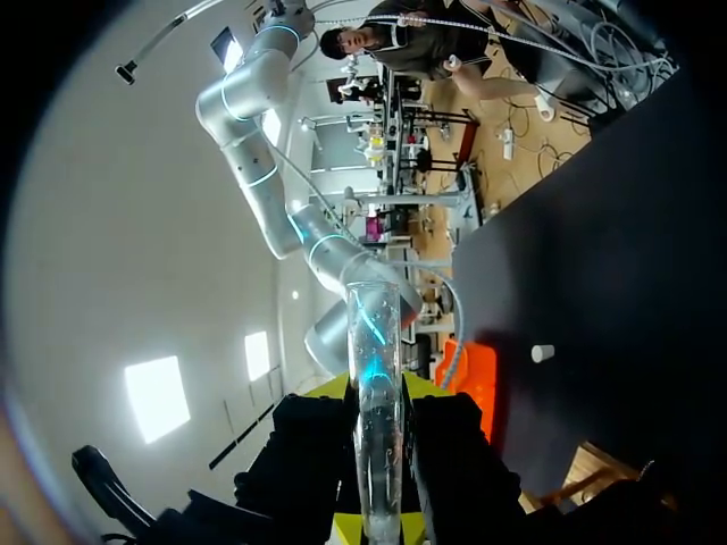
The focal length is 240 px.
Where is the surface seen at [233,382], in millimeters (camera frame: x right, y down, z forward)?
(-1637, 1130, 2273)

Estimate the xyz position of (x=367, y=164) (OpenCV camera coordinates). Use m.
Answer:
(-0.196, -2.991, 5.480)

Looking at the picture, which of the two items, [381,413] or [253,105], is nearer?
[381,413]

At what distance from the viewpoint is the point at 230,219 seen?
244.3 centimetres

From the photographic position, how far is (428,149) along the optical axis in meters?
3.636

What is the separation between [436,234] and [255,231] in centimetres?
276.3

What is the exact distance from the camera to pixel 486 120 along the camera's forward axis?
1534mm

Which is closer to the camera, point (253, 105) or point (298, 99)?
point (253, 105)

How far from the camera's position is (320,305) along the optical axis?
5.348 meters

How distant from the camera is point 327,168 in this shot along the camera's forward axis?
18.191 feet

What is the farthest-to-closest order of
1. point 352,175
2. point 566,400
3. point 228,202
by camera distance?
1. point 352,175
2. point 228,202
3. point 566,400

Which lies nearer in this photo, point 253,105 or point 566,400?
point 566,400

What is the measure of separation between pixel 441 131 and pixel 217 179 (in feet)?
9.355

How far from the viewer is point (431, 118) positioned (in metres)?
1.723

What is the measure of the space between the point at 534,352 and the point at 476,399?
6.88 inches

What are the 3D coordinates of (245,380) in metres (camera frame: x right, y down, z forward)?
(-1.634, 1.222, 2.560)

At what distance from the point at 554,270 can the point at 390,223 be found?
15.142 ft

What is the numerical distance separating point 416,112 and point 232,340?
3.093 m

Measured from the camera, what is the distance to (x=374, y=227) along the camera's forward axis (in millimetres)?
5049

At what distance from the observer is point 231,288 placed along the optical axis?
2489mm

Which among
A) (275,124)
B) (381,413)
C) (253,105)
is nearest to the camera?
(381,413)

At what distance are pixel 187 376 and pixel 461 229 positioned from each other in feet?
9.679

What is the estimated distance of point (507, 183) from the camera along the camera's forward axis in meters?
1.464
